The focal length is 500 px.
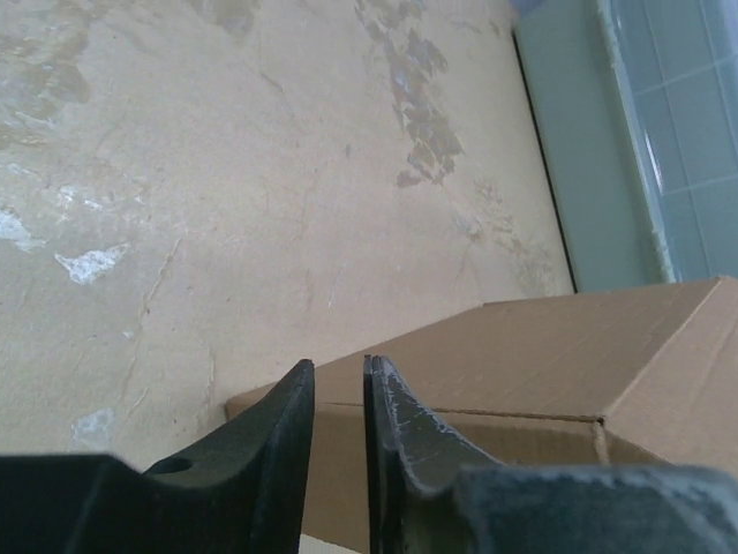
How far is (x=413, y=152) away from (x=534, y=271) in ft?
0.702

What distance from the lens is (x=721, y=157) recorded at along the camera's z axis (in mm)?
483

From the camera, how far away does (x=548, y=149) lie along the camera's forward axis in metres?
0.598

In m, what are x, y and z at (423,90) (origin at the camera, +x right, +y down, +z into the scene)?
(0.049, -0.165, 0.438)

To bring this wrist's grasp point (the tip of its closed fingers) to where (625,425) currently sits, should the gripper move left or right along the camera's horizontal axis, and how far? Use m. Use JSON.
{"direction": "right", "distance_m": 0.074}

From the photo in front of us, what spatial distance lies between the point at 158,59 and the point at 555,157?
1.552 feet

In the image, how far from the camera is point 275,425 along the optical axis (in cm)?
10.9

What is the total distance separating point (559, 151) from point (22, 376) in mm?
566

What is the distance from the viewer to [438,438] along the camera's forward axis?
89 mm

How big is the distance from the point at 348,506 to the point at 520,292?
358mm

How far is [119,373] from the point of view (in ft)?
0.708

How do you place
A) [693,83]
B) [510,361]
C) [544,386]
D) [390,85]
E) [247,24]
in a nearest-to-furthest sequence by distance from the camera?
[544,386] → [510,361] → [247,24] → [390,85] → [693,83]

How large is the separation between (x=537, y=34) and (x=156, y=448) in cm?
59.0

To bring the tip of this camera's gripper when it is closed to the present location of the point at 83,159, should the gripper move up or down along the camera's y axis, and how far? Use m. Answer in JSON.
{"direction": "up", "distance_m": 0.078}

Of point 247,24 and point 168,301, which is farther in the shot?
point 247,24

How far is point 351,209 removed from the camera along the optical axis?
34.3cm

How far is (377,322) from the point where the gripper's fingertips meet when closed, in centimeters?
19.5

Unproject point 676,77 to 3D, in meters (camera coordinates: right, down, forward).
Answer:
(0.312, -0.202, 0.497)

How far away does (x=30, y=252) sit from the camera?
20.0cm

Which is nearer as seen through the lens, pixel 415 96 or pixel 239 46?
pixel 239 46

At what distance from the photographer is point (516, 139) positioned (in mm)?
563

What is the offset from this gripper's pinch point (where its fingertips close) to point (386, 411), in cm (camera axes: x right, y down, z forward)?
(1.1, 0.4, -3.8)

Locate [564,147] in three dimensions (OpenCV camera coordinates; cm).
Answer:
(23.0, -15.2, 58.0)

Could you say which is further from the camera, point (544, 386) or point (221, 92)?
point (221, 92)

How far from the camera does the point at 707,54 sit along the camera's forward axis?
0.480m

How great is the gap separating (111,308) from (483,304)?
313mm

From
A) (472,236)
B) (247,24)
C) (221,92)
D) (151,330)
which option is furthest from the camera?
(472,236)
